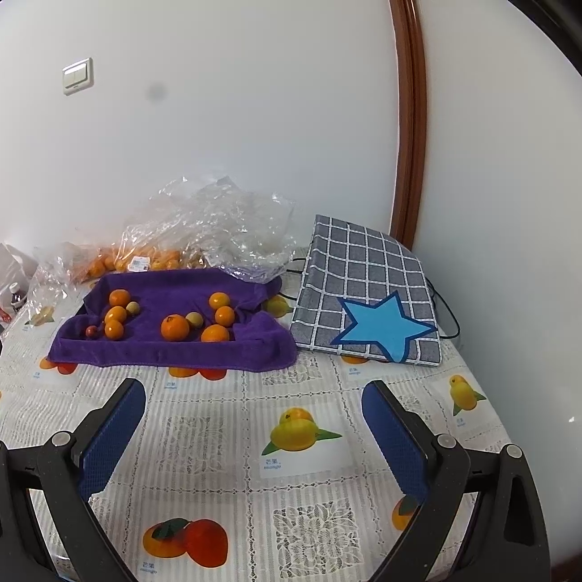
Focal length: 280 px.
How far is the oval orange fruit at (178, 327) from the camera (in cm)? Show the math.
Real size ≈ 4.4 cm
Edges: (160, 327), (189, 327)
Apparent size = 189 − 160 = 29 px
Depth = focal length × real size / apparent size = 280 × 4.4 / 29 = 42.5 cm
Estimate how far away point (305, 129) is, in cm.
53.3
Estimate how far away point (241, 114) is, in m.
0.51
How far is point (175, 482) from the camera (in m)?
0.23
